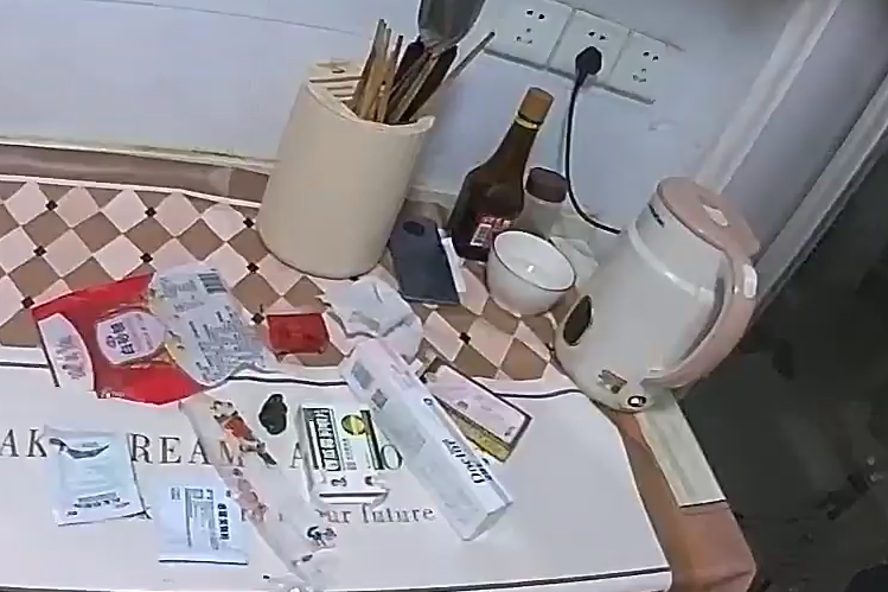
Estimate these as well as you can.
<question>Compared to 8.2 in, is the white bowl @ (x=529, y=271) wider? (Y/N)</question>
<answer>N.</answer>
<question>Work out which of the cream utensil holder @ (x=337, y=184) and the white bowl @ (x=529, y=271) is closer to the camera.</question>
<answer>cream utensil holder</answer>
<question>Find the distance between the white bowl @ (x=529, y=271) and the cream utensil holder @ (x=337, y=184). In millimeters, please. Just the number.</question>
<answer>295</answer>
